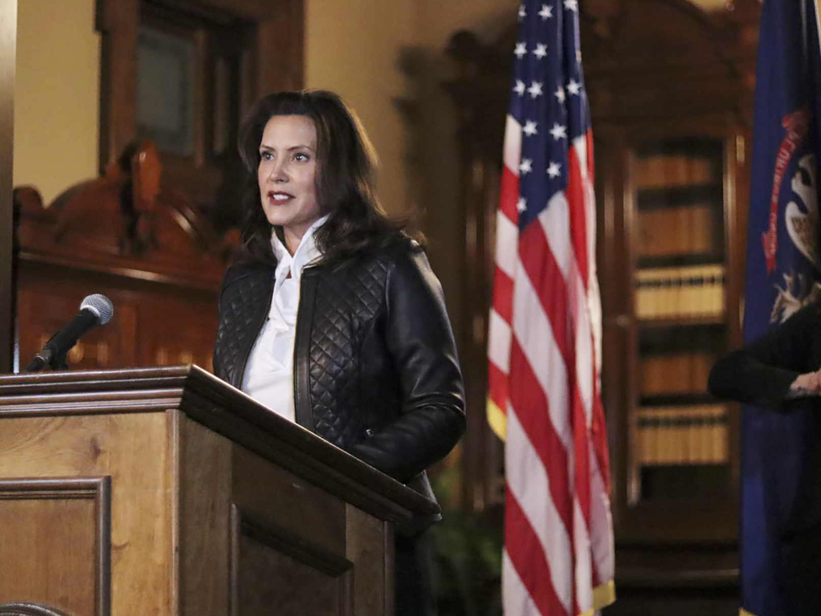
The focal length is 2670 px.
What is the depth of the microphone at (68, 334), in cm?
337.1
